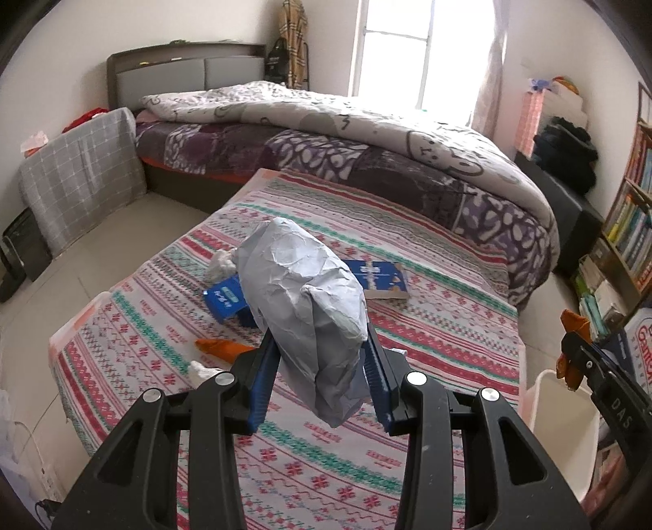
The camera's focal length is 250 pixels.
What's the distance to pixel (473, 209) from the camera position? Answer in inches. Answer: Close to 18.6 in.
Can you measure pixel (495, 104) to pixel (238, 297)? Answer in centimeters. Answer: I'd say 253.4 cm.
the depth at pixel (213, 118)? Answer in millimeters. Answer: Depth: 788 mm.
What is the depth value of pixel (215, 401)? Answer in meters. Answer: Depth: 0.063 m.
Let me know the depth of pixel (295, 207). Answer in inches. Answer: It's roughly 19.4 in from the lens.
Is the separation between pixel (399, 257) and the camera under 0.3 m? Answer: nope
